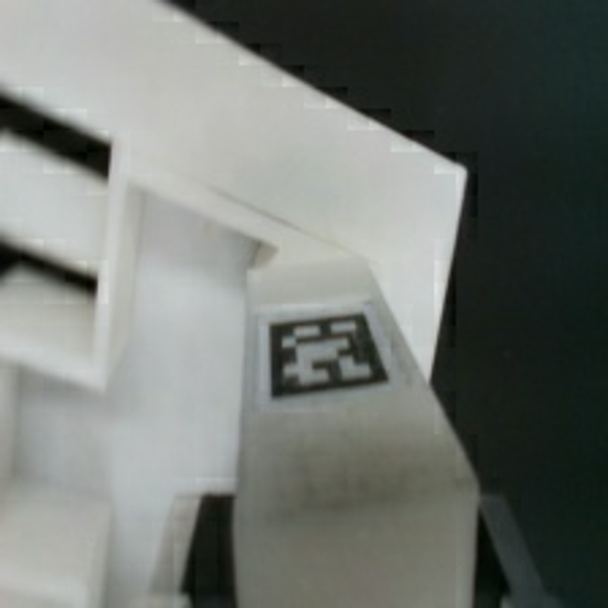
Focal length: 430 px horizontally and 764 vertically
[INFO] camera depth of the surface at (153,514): 5.8 inches
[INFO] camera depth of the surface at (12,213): 4.5 inches
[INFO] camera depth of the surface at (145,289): 5.4 inches
